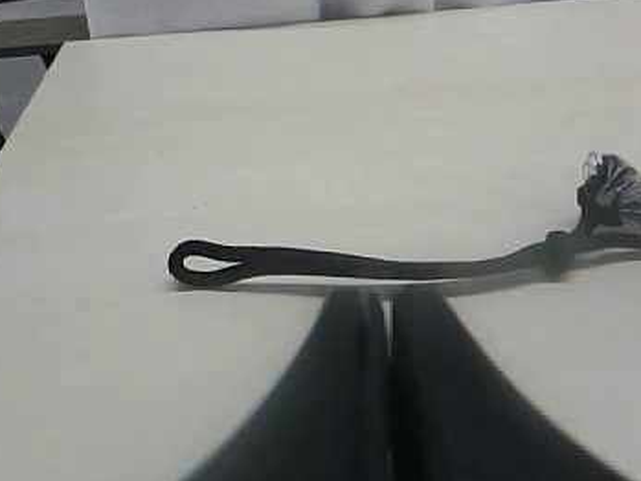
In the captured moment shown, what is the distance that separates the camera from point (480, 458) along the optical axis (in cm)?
7.8

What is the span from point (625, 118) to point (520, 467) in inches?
19.16

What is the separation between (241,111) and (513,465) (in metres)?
0.521

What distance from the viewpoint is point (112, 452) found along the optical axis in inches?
14.54

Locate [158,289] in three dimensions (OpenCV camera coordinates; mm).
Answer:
(-78, 23, 447)

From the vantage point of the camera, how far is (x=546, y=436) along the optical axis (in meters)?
0.083

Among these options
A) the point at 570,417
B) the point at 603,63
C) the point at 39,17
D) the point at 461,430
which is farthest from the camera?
the point at 39,17

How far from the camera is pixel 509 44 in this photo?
0.621 m

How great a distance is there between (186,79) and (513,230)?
0.282 metres

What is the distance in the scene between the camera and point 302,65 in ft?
2.061

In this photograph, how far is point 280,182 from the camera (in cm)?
51.1

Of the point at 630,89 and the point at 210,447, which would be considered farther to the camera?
the point at 630,89

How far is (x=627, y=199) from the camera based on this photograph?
0.436m

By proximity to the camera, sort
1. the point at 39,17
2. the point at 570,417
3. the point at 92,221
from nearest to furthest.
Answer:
the point at 570,417 < the point at 92,221 < the point at 39,17

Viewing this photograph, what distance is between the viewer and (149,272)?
0.459 metres

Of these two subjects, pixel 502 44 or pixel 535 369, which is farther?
pixel 502 44

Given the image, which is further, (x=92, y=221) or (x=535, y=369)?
(x=92, y=221)

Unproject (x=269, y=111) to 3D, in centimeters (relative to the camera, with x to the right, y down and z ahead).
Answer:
(-3.3, -8.3, 57.9)

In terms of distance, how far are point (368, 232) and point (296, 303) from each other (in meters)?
0.061

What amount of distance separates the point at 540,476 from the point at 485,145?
1.488 ft

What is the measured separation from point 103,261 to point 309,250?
0.348 feet

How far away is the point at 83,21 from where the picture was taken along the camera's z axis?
0.747m

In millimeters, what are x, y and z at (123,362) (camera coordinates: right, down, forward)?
(-85, 52, 409)
